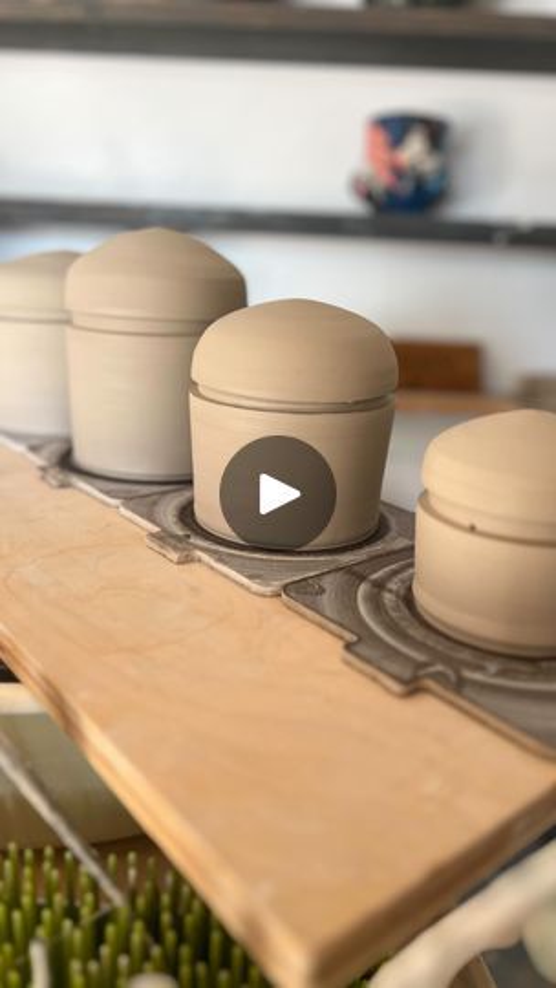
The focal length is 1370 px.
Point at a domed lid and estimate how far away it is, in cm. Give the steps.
Location: (295, 355)
Edges: (194, 354), (395, 359)
Apparent size = sqrt((395 - 194)^2 + (359 - 354)^2) = 201 px
Actual size: about 12.1 cm
Depth = focal length * actual size / apparent size = 1370 * 12.1 / 201 = 82.5 cm
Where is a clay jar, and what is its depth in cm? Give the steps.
Location: (299, 403)
Edges: (242, 310), (370, 535)
Apparent size = sqrt((370 - 242)^2 + (535 - 310)^2) = 259 px
Actual size: about 15.7 cm
Depth = focal length * actual size / apparent size = 1370 * 15.7 / 259 = 83.0 cm
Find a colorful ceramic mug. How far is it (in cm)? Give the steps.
Location: (405, 163)
Edges: (386, 211), (421, 118)
Apparent size = sqrt((421 - 386)^2 + (211 - 118)^2) = 99 px
Actual size: about 11.7 cm
Depth = focal length * actual size / apparent size = 1370 * 11.7 / 99 = 161.9 cm
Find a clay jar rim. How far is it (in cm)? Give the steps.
Location: (288, 405)
Edges: (191, 396), (394, 403)
Apparent size = sqrt((394 - 191)^2 + (403 - 396)^2) = 203 px
Actual size: about 12.4 cm
Depth = focal length * actual size / apparent size = 1370 * 12.4 / 203 = 83.7 cm
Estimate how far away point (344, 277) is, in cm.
182.2
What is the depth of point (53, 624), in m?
0.753
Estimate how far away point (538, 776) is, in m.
0.646
